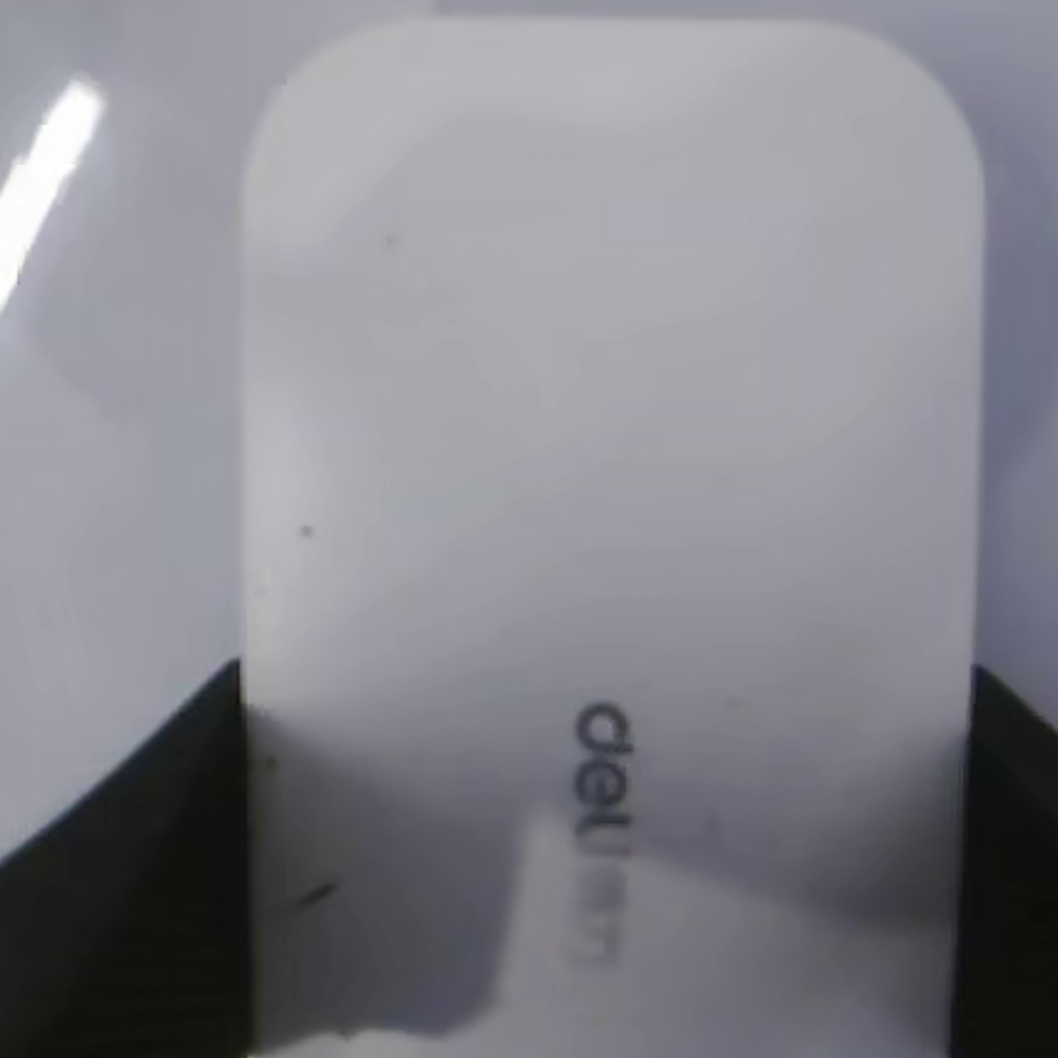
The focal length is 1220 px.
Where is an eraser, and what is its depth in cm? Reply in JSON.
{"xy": [612, 547], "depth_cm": 10.0}
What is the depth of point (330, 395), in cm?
9.9
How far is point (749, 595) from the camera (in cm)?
10.0
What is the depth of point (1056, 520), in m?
0.13
